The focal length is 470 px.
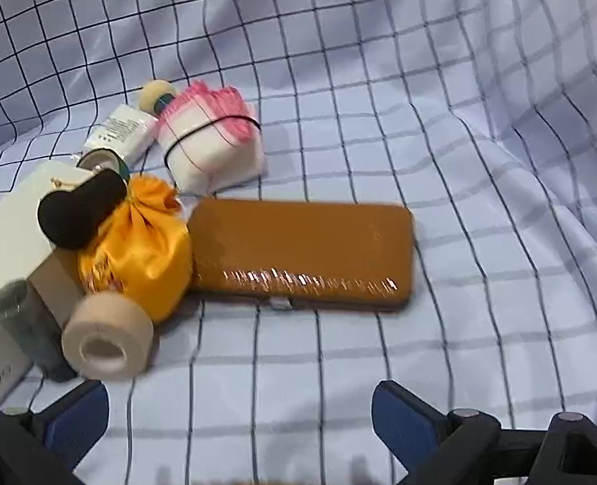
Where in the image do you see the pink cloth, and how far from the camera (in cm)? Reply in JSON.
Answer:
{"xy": [213, 136], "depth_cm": 34.8}

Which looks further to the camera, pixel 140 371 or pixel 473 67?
pixel 473 67

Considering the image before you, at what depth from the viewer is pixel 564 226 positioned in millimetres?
268

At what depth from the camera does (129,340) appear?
242 millimetres

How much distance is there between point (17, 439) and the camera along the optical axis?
0.214ft

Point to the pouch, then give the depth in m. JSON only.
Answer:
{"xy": [142, 251], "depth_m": 0.259}

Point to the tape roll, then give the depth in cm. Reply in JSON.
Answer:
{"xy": [107, 335], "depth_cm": 23.8}

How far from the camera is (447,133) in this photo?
0.364 metres

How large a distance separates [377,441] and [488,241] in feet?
0.498

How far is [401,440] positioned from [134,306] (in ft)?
0.600

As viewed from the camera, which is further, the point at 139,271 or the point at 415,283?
the point at 415,283

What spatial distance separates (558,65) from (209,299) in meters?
0.290

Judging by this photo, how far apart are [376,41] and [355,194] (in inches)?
6.73

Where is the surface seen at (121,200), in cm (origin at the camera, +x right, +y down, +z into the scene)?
(-11.0, -2.7, 28.4)

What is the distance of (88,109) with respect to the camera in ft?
1.557

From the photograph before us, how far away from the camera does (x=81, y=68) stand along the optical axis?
45.0 cm

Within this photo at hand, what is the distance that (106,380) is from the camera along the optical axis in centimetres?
25.3

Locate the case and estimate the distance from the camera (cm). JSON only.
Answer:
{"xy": [302, 251], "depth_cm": 29.7}

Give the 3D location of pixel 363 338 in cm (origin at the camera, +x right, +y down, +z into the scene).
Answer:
(3.7, 5.3, 26.2)

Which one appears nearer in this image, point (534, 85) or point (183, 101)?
point (534, 85)

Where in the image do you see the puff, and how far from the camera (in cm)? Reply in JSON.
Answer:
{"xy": [81, 210], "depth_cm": 26.0}

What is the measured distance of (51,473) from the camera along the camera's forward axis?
0.058m
